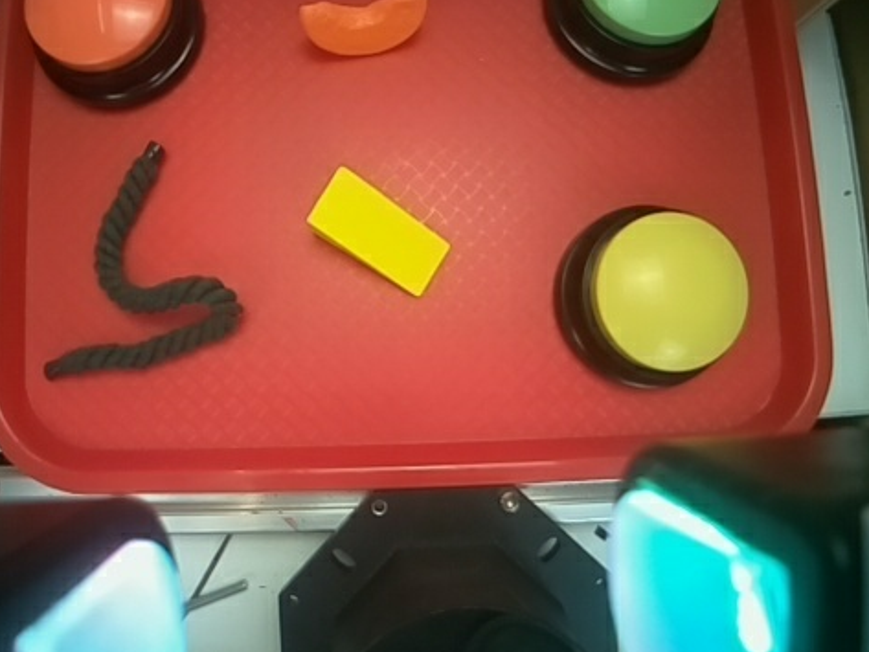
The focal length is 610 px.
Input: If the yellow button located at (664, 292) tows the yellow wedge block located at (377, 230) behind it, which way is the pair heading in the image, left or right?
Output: Right
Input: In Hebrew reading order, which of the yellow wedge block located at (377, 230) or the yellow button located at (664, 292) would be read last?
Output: The yellow wedge block
